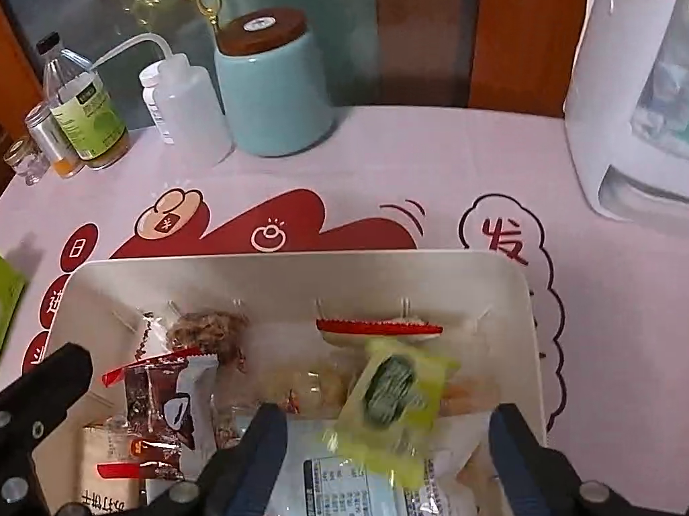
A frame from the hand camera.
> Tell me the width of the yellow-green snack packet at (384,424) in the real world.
4.2 centimetres.
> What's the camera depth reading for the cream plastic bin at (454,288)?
26.4 centimetres.
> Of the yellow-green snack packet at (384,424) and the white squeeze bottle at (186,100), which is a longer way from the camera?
The white squeeze bottle.
